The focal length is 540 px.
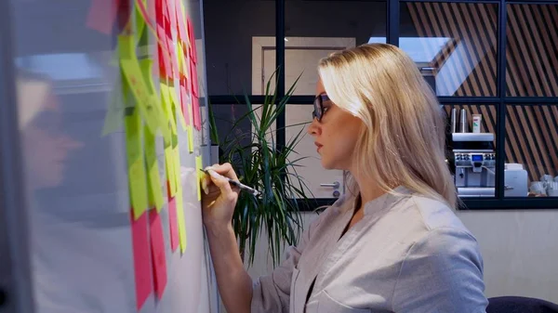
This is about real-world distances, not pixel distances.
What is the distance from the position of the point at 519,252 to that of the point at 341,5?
2.83m

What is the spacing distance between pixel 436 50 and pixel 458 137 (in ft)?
3.32

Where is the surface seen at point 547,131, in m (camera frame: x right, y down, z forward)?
(2.58, -0.24, 5.20)

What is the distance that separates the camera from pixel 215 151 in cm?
182

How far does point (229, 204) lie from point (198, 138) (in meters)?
0.17

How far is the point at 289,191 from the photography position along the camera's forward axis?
3.19m

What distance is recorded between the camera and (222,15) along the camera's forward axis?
4.54 m

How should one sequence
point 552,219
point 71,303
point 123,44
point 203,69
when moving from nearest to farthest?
1. point 71,303
2. point 123,44
3. point 203,69
4. point 552,219

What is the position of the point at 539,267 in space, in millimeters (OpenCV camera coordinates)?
(1987, 843, 4109)

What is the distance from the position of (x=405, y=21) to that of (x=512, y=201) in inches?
91.1

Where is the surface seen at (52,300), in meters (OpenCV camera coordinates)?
(-0.10, 0.06, 0.23)

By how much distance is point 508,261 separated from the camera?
4.08 m

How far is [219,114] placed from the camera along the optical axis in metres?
4.10

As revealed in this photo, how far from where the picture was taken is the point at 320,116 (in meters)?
1.18

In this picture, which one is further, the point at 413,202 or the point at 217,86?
the point at 217,86

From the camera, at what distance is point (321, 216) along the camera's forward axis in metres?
1.35

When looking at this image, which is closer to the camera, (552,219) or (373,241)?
(373,241)

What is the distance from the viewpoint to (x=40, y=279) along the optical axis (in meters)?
0.22

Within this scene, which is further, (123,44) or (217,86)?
(217,86)

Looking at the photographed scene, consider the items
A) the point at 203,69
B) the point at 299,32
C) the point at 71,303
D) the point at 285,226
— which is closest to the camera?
the point at 71,303

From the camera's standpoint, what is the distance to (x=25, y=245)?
0.71 feet

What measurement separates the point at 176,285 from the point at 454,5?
18.4 ft

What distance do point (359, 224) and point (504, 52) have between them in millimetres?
3581
